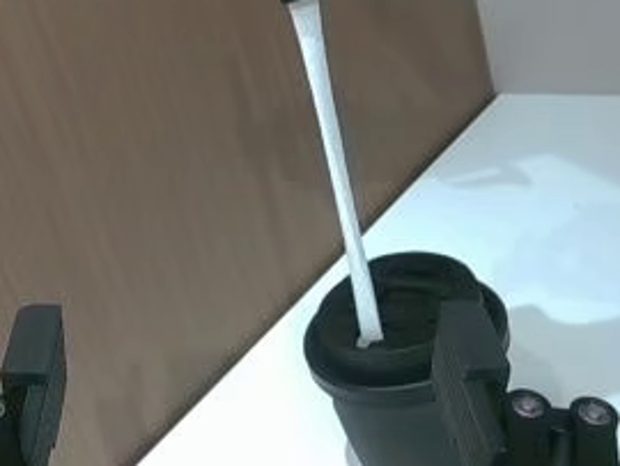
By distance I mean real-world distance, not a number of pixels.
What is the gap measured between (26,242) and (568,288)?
32.3cm

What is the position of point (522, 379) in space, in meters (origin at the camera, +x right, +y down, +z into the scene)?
(0.113, 0.078, 0.510)

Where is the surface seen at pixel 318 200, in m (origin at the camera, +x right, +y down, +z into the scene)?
(0.005, -0.023, 0.638)

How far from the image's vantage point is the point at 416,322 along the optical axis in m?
0.39

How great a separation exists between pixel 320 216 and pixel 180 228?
0.14 m

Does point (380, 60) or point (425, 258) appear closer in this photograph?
point (425, 258)

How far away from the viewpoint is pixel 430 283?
0.41 meters

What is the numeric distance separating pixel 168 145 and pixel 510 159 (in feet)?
1.04

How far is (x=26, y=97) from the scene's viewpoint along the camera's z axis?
1.416 ft

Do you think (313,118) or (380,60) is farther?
(380,60)

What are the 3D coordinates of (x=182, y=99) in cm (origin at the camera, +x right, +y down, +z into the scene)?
(-7.4, -7.8, 51.9)

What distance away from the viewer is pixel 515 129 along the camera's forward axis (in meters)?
0.76

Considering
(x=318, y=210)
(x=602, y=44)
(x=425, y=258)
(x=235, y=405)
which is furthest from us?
(x=602, y=44)

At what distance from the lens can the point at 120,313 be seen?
0.50 metres

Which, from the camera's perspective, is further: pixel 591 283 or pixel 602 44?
pixel 602 44

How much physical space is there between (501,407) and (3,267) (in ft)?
1.07

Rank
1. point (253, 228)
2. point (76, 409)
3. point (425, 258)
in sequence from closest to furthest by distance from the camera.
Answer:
point (425, 258)
point (76, 409)
point (253, 228)

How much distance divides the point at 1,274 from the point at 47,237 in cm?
3.1

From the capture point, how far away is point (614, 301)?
1.803 feet

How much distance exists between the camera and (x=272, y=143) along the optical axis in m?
0.59

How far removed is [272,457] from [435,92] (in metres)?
0.37

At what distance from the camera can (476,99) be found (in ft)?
2.64

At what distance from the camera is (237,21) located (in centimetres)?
54.9
